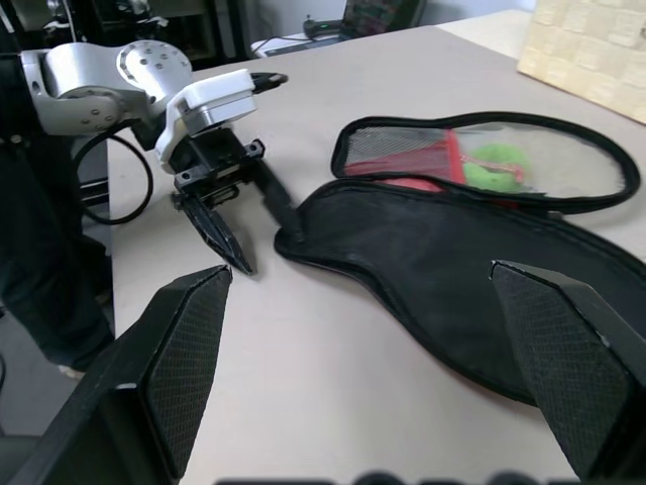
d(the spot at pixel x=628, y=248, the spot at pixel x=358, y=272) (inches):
7.9
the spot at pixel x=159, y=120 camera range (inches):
12.3
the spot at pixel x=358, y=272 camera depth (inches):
11.1
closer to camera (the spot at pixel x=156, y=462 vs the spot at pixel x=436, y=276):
spot at pixel x=156, y=462
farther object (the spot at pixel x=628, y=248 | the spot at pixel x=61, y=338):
spot at pixel x=61, y=338
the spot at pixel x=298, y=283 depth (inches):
11.2
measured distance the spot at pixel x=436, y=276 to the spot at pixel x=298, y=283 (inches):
3.8
